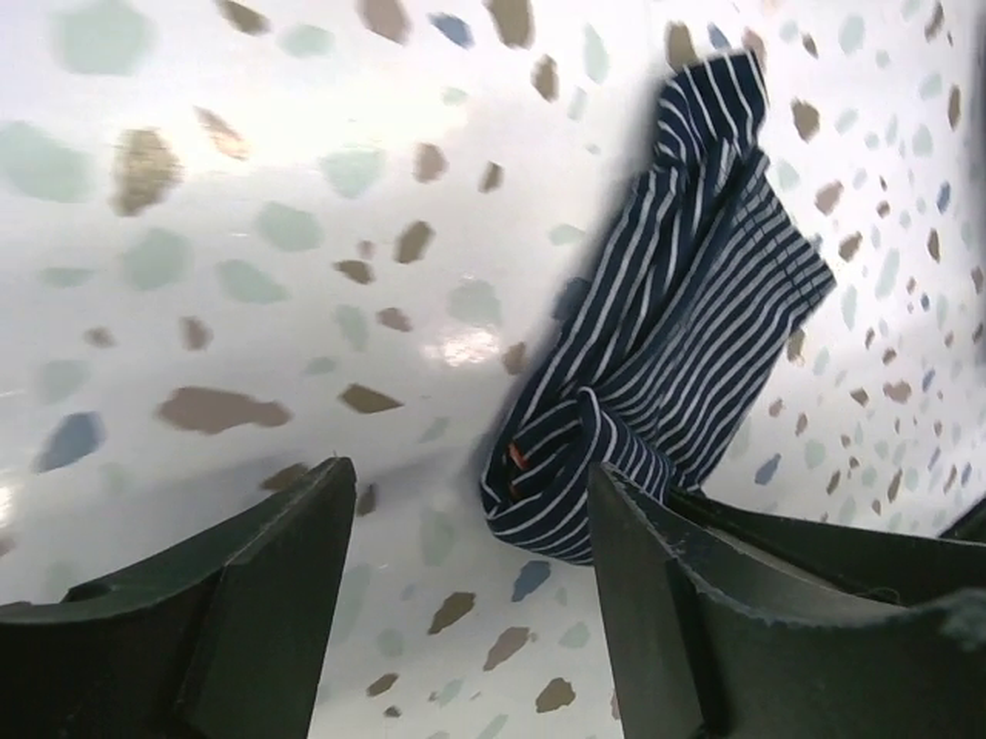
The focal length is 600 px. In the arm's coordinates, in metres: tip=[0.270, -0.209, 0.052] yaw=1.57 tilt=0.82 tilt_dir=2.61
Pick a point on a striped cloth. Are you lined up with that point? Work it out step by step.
Striped cloth: pixel (706, 280)
Spot straight below the gripper: (409, 434)
Offset right in the picture ≈ 0.111 m
Offset up in the picture ≈ 0.048 m
Picture right, in the arm's axes = (cos(yaw), sin(yaw)) = (cos(1.57), sin(1.57)) = (0.001, 1.000)
Picture up, in the arm's axes = (-sin(yaw), cos(yaw)) = (-1.000, 0.001)
Move = offset right × picture right + offset up × picture up = 0.111 × (0.001, 1.000) + 0.048 × (-1.000, 0.001) = (-0.048, 0.111) m
Goal = tip + move = (0.270, -0.209) + (-0.048, 0.111) = (0.222, -0.098) m
Length of the move = √((-0.048)² + 0.111²) = 0.121 m
Lined up (within 0.02 m)? 0.121 ≥ 0.02, so no
